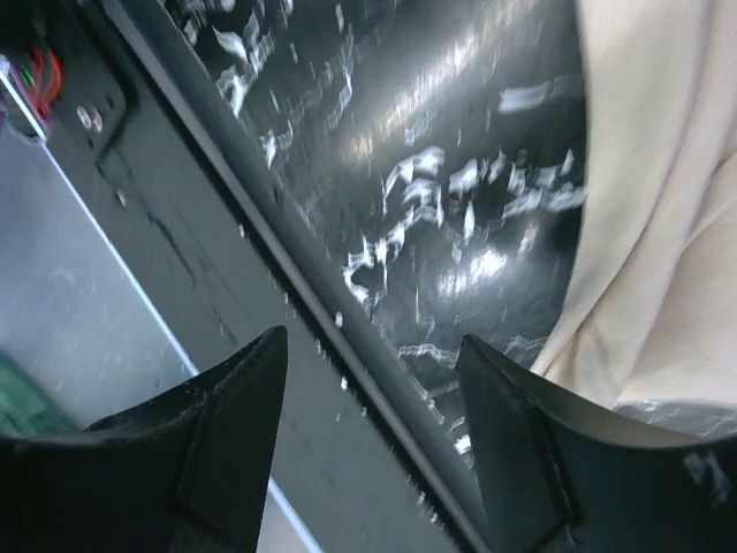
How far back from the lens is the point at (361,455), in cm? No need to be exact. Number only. 29
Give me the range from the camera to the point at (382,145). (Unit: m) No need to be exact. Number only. 0.22
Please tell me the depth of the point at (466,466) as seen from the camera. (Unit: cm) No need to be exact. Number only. 25
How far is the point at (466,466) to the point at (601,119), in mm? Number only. 189
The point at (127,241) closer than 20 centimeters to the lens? no
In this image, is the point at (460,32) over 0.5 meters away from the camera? no
